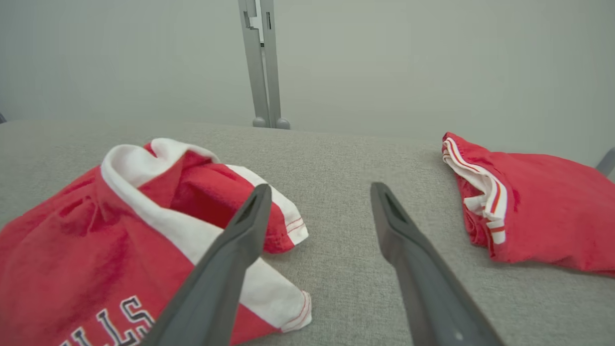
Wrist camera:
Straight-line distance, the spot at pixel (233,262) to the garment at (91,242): 11.4 centimeters.
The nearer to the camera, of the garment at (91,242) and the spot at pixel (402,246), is the spot at pixel (402,246).
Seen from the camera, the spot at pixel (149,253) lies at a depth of 12.6 centimeters.
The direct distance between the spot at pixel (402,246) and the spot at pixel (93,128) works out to 50.0 centimeters.
